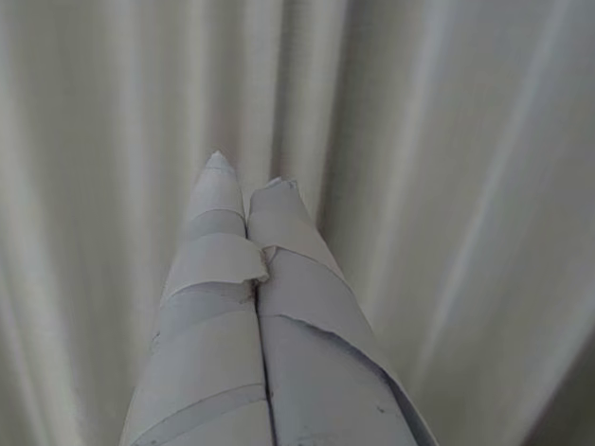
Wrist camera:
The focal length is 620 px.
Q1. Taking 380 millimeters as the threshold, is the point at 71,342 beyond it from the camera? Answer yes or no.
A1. Yes.

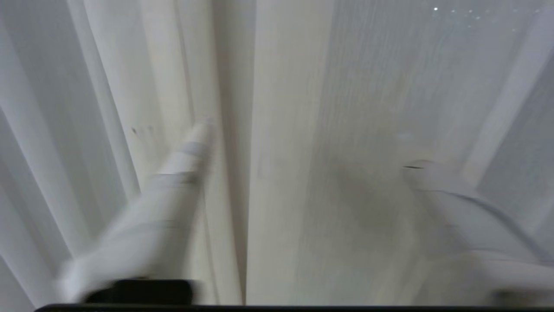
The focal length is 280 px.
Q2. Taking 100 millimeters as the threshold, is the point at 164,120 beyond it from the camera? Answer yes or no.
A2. Yes.

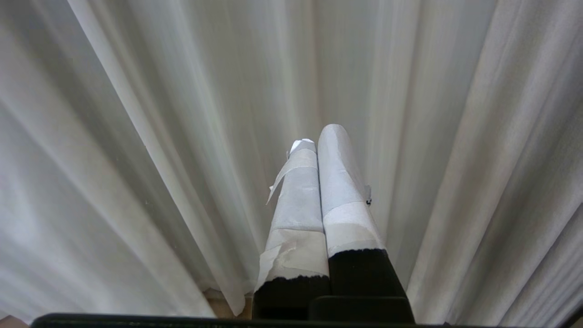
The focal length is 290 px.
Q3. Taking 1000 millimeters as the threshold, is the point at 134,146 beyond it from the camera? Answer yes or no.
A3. No.

